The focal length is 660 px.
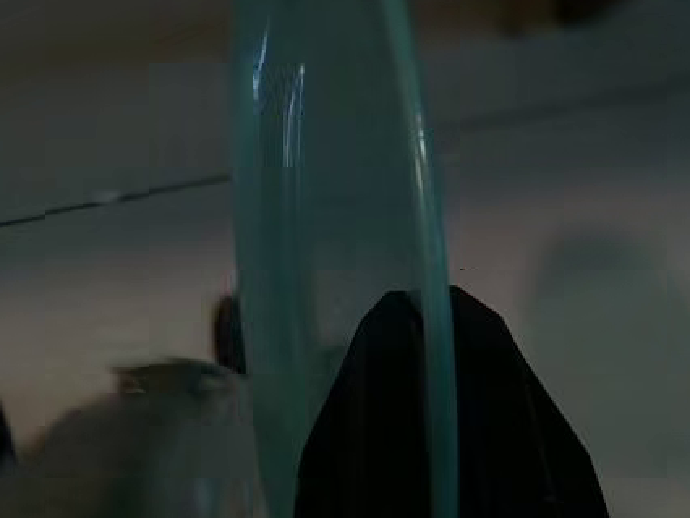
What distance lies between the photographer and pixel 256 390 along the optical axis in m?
0.214

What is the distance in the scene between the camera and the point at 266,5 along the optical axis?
0.573ft

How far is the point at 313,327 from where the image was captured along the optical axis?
7.52 inches

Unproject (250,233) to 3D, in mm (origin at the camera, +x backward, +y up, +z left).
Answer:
(-216, 8, 31)

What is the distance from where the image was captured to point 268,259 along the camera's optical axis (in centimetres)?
21.0

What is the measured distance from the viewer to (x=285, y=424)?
200 mm

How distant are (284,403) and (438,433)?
0.447ft

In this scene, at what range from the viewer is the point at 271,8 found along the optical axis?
0.173m

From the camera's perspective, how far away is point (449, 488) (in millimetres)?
71

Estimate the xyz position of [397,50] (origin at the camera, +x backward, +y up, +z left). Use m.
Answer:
(-0.075, 0.024, -0.006)

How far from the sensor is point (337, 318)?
173mm

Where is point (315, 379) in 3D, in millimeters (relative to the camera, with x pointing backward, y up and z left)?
(-189, -34, 9)

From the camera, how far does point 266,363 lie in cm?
21.2
